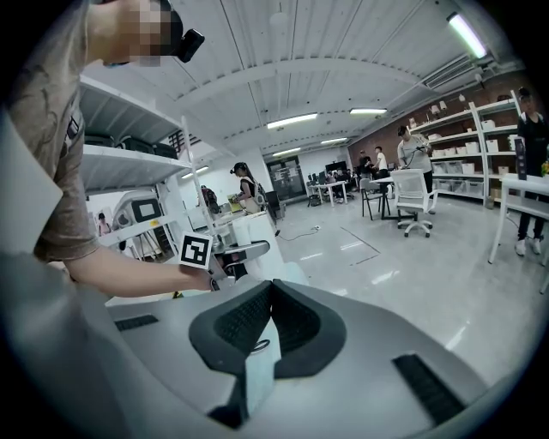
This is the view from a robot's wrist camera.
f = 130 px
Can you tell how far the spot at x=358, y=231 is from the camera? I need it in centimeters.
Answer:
211.9 centimeters.
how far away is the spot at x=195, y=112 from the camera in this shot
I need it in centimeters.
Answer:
196.9 centimeters.
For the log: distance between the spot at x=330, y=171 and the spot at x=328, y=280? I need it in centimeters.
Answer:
462.7 centimeters.
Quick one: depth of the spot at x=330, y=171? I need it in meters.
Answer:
4.787 meters.
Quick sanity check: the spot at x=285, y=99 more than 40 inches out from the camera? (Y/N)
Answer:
Y.
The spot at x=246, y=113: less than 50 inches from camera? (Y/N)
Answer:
N.
